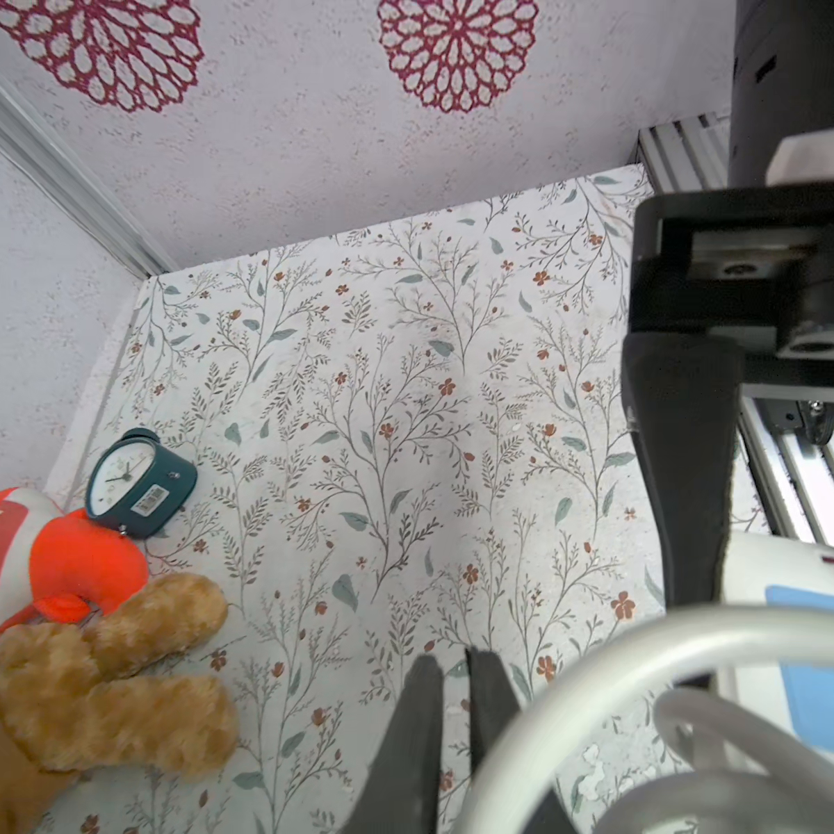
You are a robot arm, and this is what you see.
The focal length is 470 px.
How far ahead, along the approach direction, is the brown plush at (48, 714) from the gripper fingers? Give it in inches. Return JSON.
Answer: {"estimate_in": 5.6}
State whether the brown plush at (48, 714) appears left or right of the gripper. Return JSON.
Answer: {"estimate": "left"}
